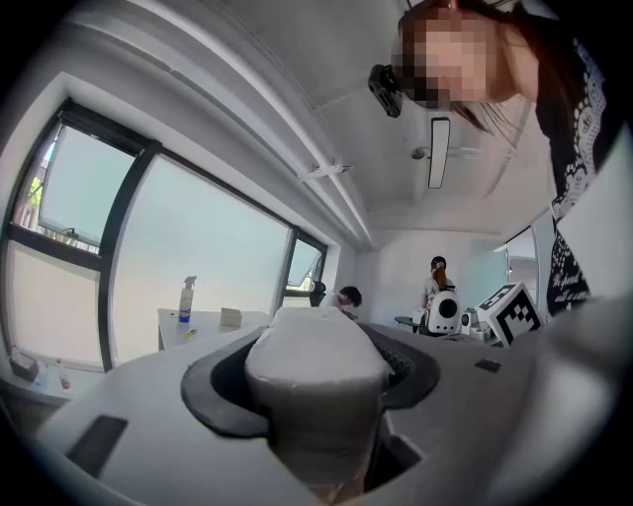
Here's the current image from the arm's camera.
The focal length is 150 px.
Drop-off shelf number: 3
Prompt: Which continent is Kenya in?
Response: Africa

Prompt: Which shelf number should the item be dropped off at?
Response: Shelf 3

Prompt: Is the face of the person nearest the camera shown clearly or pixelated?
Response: Pixelated

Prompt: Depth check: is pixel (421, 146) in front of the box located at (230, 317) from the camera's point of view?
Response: No

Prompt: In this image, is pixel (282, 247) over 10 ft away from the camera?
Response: No

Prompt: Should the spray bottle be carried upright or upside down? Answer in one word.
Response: Upright

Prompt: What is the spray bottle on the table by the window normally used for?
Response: Spraying a liquid

